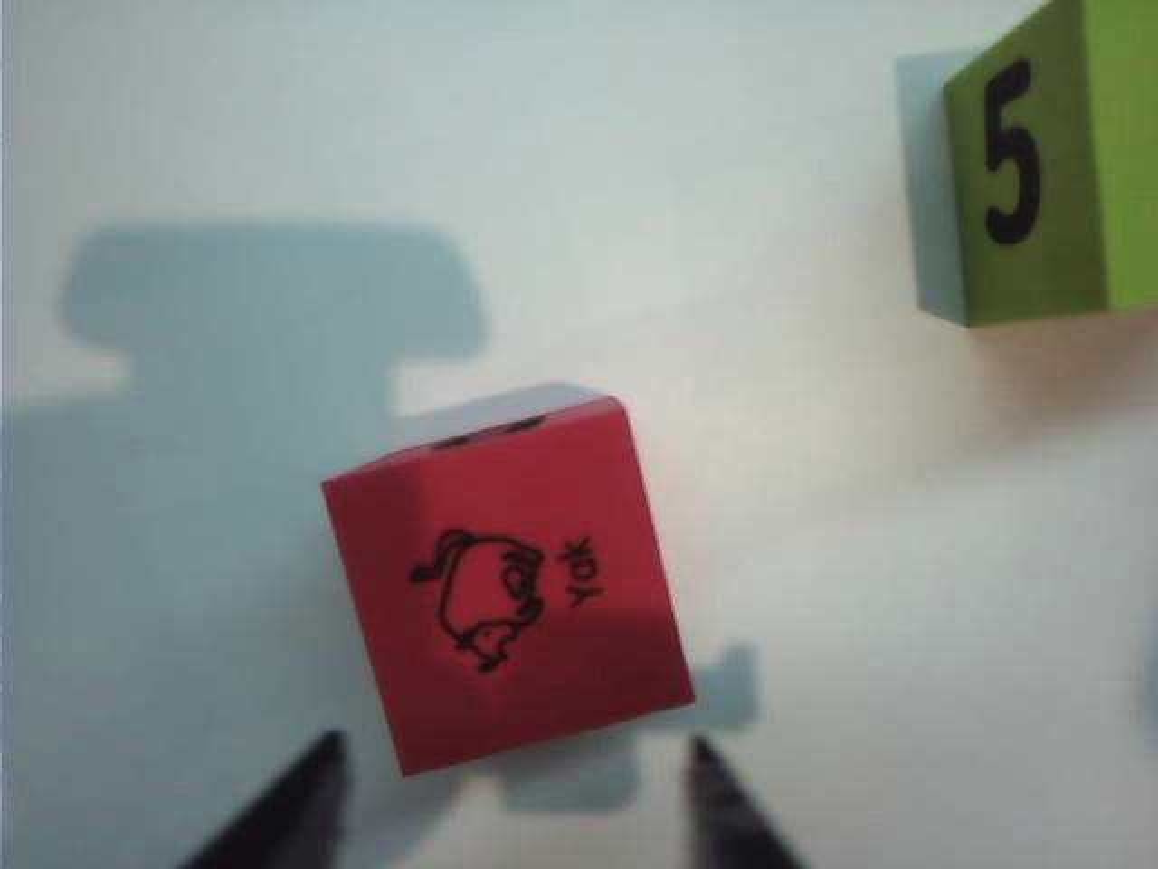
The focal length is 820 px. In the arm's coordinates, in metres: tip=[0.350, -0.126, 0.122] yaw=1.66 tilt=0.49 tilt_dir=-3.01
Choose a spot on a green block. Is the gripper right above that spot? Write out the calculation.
Green block: pixel (1055, 109)
Where the gripper would land: (540, 669)
Error right in the image: about 0.082 m
Error up in the image: about 0.094 m
Image right, in the arm's axes = (cos(yaw), sin(yaw)) = (cos(1.66), sin(1.66)) = (-0.089, 0.996)
Image up, in the arm's axes = (-sin(yaw), cos(yaw)) = (-0.996, -0.089)
Move = error right * image right + error up * image up = 0.082 * (-0.089, 0.996) + 0.094 * (-0.996, -0.089) = (-0.101, 0.073) m
Target = tip + move = (0.350, -0.126) + (-0.101, 0.073) = (0.249, -0.053) m
Length of the move = sqrt((-0.101)^2 + 0.073^2) = 0.125 m
Lined up (within 0.02 m)? 0.125 >= 0.02, so no
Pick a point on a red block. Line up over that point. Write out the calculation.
Red block: pixel (500, 553)
Where the gripper would land: (540, 669)
Error right in the image: about -0.007 m
Error up in the image: about 0.019 m
Image right, in the arm's axes = (cos(yaw), sin(yaw)) = (cos(1.66), sin(1.66)) = (-0.089, 0.996)
Image up, in the arm's axes = (-sin(yaw), cos(yaw)) = (-0.996, -0.089)
Move = error right * image right + error up * image up = -0.007 * (-0.089, 0.996) + 0.019 * (-0.996, -0.089) = (-0.018, -0.009) m
Target = tip + move = (0.350, -0.126) + (-0.018, -0.009) = (0.332, -0.135) m
Length of the move = sqrt((-0.018)^2 + (-0.009)^2) = 0.02012 m
Lined up before moving (within 0.02 m)? 0.02012 >= 0.02, so no
